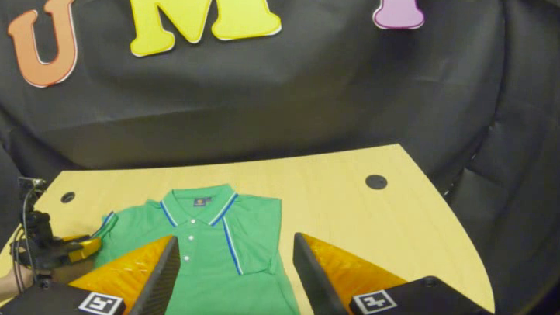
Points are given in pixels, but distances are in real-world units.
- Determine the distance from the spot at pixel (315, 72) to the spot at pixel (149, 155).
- about 52.4 cm
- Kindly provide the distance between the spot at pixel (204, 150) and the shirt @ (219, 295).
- about 43.9 cm
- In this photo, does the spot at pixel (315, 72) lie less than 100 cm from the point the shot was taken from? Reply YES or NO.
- YES
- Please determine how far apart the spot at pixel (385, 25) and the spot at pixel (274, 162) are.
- about 50.0 cm
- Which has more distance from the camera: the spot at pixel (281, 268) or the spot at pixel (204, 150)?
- the spot at pixel (204, 150)
